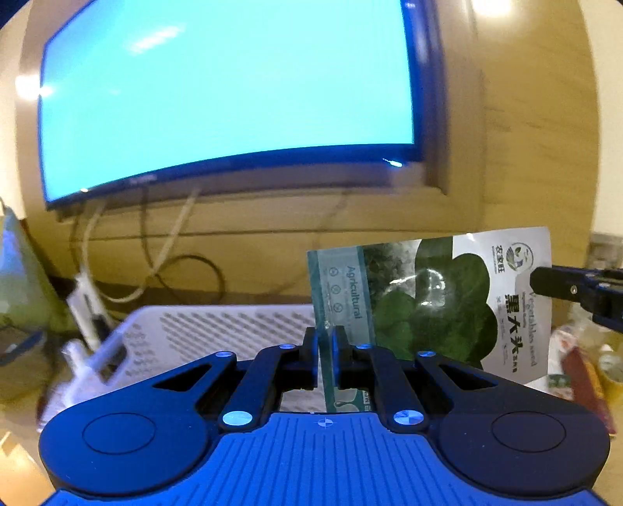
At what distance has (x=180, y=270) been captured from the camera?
54.0 cm

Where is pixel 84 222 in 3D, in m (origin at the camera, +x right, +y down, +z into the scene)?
(-0.620, -0.101, 0.559)

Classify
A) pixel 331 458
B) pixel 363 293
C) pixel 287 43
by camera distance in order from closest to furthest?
1. pixel 331 458
2. pixel 363 293
3. pixel 287 43

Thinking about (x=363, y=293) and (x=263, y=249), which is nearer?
(x=363, y=293)

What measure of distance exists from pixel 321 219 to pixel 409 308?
309 millimetres

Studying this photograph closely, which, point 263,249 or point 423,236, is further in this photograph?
point 263,249

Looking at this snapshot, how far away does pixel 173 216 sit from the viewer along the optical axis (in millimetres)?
500

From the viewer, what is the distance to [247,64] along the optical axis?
1.071 ft

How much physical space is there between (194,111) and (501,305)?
451mm

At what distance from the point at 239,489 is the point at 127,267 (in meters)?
0.69

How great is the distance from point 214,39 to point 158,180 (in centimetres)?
24.9

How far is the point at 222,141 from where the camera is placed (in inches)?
14.96

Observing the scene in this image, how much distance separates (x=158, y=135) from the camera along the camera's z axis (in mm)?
390

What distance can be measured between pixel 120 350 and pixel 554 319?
74.2 cm

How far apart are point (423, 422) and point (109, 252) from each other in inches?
29.46

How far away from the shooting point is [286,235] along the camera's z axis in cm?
47.2

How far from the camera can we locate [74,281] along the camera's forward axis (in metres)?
0.47

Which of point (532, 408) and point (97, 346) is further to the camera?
point (97, 346)

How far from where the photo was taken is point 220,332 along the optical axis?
36.4 cm

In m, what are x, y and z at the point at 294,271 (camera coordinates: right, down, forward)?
(-0.048, 0.016, 0.494)

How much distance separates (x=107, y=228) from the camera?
547 mm

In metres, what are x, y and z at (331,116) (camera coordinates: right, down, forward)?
(0.011, -0.189, 0.343)

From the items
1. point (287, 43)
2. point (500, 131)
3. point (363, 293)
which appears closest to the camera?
point (363, 293)
